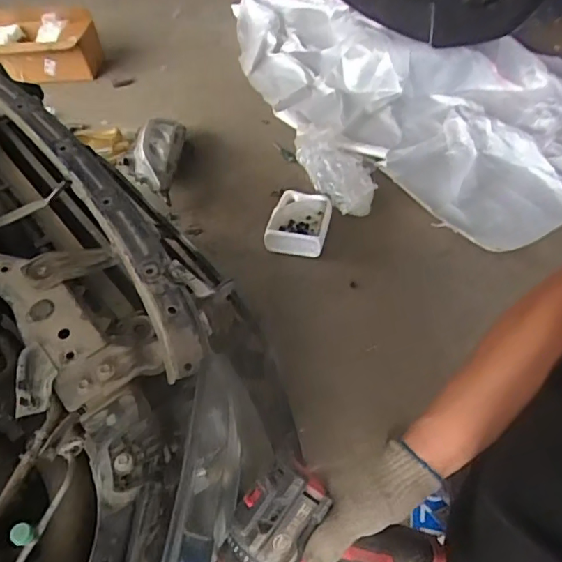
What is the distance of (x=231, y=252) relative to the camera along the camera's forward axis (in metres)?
1.946

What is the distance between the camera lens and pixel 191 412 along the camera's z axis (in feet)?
1.929

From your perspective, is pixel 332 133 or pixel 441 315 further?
pixel 332 133

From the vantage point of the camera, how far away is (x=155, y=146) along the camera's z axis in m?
2.068

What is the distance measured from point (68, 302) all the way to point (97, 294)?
6.1 cm

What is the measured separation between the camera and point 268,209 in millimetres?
2070

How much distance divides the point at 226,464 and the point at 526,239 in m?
1.626

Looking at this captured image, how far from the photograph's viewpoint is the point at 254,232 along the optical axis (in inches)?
79.03

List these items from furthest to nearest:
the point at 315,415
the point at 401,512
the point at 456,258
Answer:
1. the point at 456,258
2. the point at 315,415
3. the point at 401,512

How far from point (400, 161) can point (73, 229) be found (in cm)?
165.1

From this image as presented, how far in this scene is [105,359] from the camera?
0.606m

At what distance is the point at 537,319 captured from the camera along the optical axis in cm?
44.6

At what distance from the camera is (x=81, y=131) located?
2.563 m

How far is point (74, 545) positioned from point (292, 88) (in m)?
2.511

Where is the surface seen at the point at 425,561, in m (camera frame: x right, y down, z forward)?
(0.133, 0.258, 0.461)

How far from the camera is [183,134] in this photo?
2250 mm

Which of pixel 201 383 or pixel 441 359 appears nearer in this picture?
pixel 201 383

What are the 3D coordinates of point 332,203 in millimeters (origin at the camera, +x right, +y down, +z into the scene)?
(207, -310, 1999)

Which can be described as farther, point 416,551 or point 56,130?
point 56,130

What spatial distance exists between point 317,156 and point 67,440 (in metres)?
1.728

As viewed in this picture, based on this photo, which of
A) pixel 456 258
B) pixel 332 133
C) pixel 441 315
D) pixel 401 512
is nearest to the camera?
pixel 401 512

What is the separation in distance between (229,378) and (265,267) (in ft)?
3.877

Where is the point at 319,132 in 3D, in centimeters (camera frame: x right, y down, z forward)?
(17.6, -67.4, 228.1)
